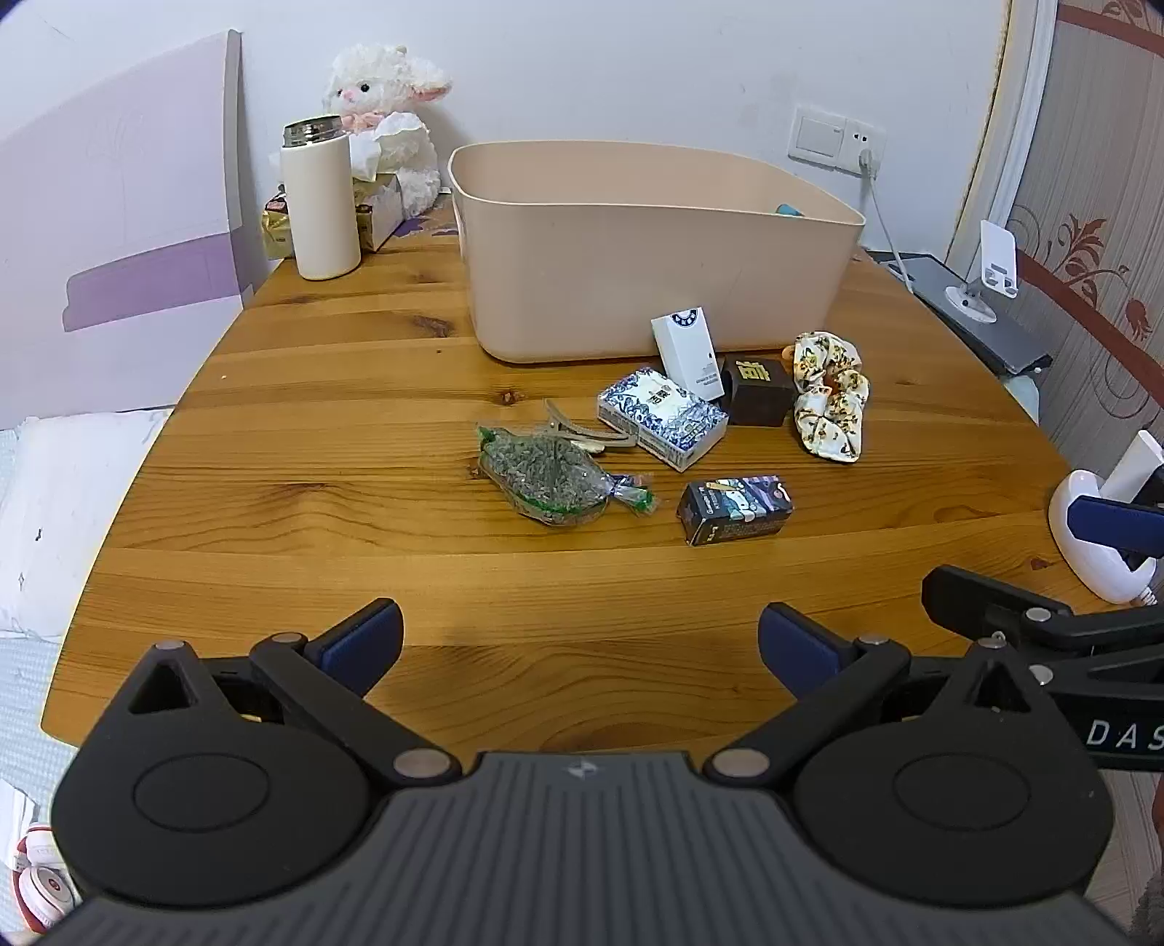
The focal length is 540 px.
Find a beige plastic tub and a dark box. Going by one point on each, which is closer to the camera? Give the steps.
Beige plastic tub: pixel (583, 241), depth: about 29.0 cm
Dark box: pixel (717, 510), depth: about 25.5 cm
Comparison: 25.5 < 29.0
Closer to the camera: dark box
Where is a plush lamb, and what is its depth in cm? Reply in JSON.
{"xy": [373, 90], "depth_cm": 47.2}
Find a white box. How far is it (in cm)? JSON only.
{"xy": [681, 333], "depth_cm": 32.7}
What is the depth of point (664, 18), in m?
0.521
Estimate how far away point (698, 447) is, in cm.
30.1
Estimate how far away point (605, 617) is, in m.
0.236
